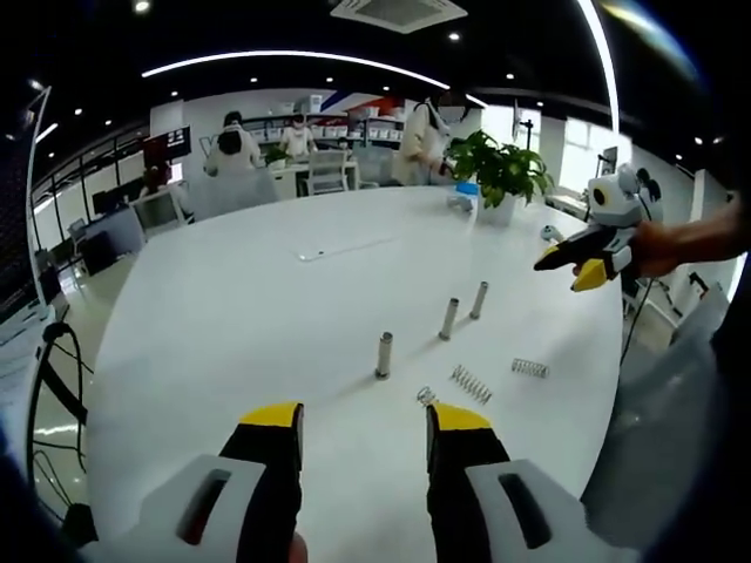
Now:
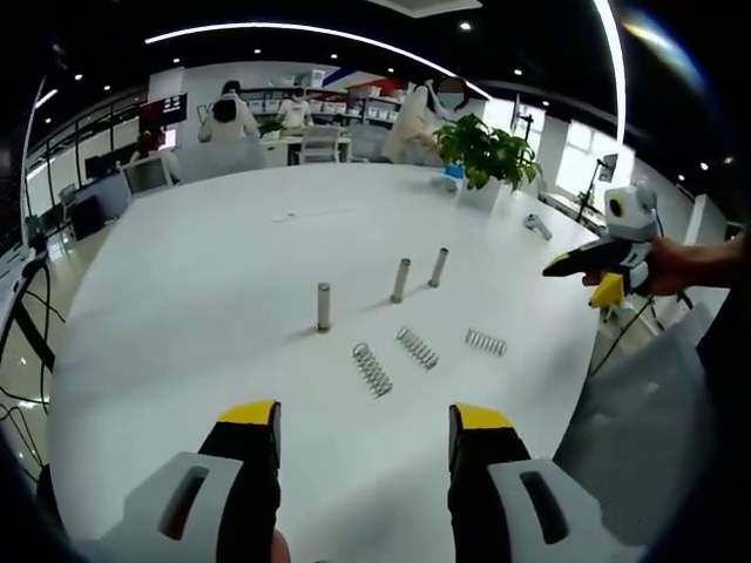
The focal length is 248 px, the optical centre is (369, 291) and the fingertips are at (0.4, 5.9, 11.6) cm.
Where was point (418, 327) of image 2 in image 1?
[469, 364]
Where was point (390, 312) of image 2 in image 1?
[441, 351]
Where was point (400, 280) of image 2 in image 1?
[449, 320]
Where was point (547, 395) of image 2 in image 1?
[585, 409]
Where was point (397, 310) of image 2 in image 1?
[447, 347]
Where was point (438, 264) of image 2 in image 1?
[478, 297]
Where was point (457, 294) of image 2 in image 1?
[498, 325]
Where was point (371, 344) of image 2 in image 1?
[431, 386]
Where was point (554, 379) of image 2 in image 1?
[588, 392]
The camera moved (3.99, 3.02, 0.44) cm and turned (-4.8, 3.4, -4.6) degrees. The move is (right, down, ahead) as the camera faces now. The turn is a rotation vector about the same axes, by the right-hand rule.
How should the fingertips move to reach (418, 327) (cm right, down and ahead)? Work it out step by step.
Same point in image 1: (469, 364)
Lens distortion: too large to triangulate
Depth by eye ≈ 28.1 cm
Right of the camera = (x − centre x) × depth / focal length = (418 − 369) × 28.1 / 248 = 5.6 cm
Down from the camera = (y − centre y) × depth / focal length = (327 − 291) × 28.1 / 248 = 4.1 cm
From the fingertips = (right, down, depth) − fingertips = (5.6, 4.1, 28.1) − (0.4, 5.9, 11.6) = (5.2, -1.8, 16.5) cm
Would the fingertips close on that exact spot? no
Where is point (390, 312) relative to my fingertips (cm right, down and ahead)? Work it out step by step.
Same point in image 1: (441, 351)
Lens distortion: too large to triangulate
Depth by eye ≈ 29.6 cm
Right of the camera = (x − centre x) × depth / focal length = (390 − 369) × 29.6 / 248 = 2.5 cm
Down from the camera = (y − centre y) × depth / focal length = (312 − 291) × 29.6 / 248 = 2.5 cm
From the fingertips = (right, down, depth) − fingertips = (2.5, 2.5, 29.6) − (0.4, 5.9, 11.6) = (2.1, -3.4, 18.0) cm
Would the fingertips close on that exact spot? no
